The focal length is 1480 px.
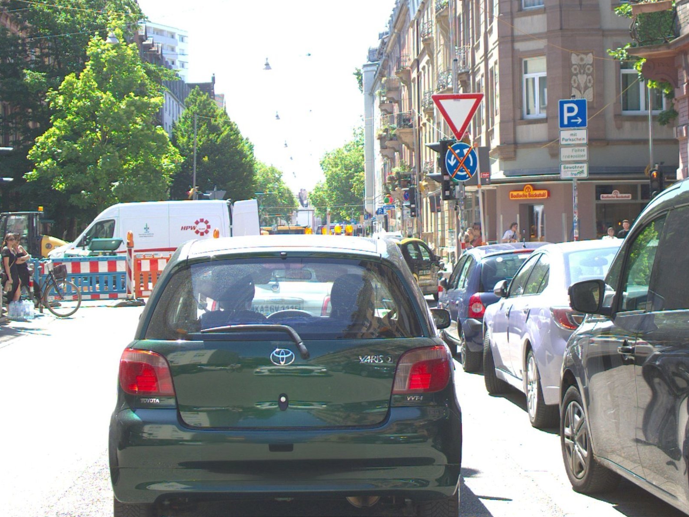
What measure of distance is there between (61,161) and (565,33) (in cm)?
1823

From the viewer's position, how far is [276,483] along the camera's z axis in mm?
6507

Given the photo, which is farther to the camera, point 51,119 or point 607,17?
point 51,119

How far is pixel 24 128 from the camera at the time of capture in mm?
58321

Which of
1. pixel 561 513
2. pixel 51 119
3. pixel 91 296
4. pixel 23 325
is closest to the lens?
pixel 561 513

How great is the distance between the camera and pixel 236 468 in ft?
21.5

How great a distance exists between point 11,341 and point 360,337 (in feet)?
56.2

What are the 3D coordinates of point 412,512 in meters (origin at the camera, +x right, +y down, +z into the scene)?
(0.32, 1.20, 7.01)

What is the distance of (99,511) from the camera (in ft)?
27.1

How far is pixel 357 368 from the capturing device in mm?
6553

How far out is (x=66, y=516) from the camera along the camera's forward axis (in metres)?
8.17

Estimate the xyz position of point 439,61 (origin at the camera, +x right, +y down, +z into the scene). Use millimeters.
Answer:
(5053, -10445, 79049)

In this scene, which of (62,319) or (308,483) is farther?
(62,319)

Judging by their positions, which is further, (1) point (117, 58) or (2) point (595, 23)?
(1) point (117, 58)

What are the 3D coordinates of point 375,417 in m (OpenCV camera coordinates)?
(0.14, 0.69, 6.51)

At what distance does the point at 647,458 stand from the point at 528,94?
42505 mm

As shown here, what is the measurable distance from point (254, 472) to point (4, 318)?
1805cm

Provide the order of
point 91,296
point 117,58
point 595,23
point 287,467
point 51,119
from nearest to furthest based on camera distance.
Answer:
1. point 287,467
2. point 91,296
3. point 595,23
4. point 117,58
5. point 51,119

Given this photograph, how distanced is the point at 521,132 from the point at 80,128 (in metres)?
15.9

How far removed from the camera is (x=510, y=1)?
4935cm

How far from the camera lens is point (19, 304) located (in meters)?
27.7

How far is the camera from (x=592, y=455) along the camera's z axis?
8.72 metres

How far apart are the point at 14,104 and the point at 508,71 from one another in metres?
20.1
